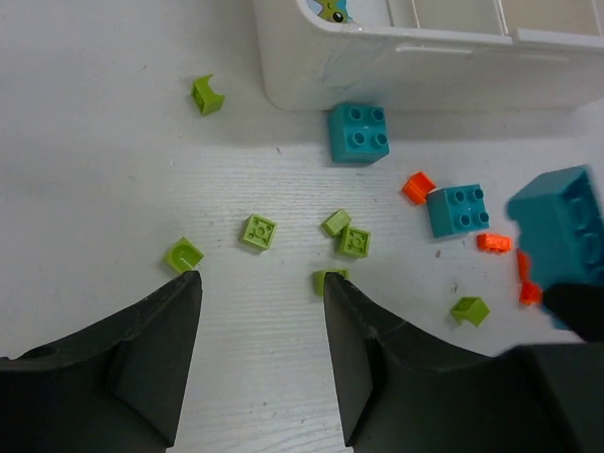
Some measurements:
1. If you push the orange lego at [418, 186] toward the centre of the photo, on which side of it are you, left or right?
right
2. Picture a shutter sliding down over the image from the top. Which gets covered first: the orange lego at [418, 186] or the lime-green brick at [470, 309]?
the orange lego
3. Suppose a fan blew on the orange lego at [418, 186] from the side that faces the centre of the picture. Which way would it get pushed, left or right?
right
